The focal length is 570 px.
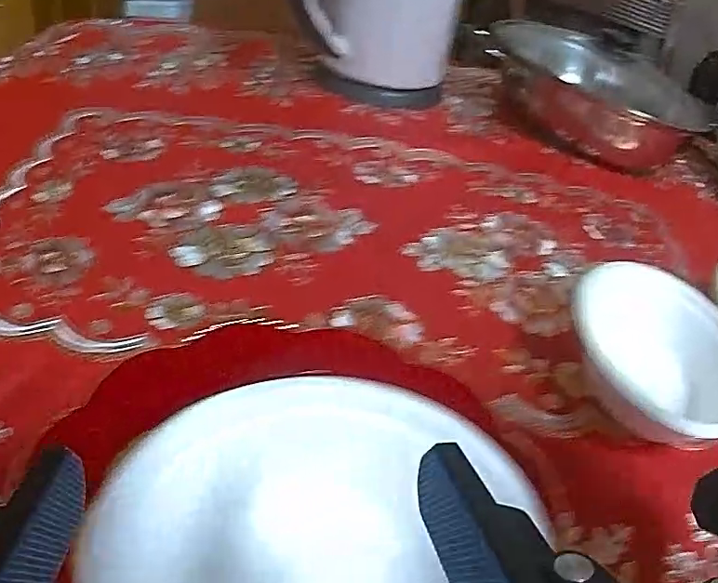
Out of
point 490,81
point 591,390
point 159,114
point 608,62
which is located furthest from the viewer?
point 490,81

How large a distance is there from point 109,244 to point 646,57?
114.5cm

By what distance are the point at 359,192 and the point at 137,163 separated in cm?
17.0

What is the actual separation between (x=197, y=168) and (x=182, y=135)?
57 mm

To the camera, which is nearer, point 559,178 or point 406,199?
point 406,199

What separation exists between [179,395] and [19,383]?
4.12 inches

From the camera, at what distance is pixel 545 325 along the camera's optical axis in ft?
1.157

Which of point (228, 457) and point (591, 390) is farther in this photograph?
point (591, 390)

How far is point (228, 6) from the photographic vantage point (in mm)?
1017

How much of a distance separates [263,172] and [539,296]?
218mm

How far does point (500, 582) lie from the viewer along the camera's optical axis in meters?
0.079

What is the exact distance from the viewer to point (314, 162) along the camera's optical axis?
44.4cm

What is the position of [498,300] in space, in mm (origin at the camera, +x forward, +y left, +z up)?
(361, -90, -6)

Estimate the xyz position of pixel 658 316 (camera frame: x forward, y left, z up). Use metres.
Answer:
(0.341, -0.199, -0.015)

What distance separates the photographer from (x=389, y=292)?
34.7 centimetres

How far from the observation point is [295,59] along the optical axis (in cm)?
61.8

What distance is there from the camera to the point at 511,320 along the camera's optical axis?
34.9 cm

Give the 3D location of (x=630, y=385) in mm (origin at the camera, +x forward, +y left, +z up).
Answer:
(261, -137, -45)

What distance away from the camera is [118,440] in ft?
0.621

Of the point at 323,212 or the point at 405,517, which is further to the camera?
the point at 323,212

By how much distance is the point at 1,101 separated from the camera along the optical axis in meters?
0.456

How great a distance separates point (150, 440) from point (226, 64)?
0.504 metres

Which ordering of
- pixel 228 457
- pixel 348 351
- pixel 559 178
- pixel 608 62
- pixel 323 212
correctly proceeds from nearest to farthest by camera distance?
1. pixel 228 457
2. pixel 348 351
3. pixel 323 212
4. pixel 559 178
5. pixel 608 62
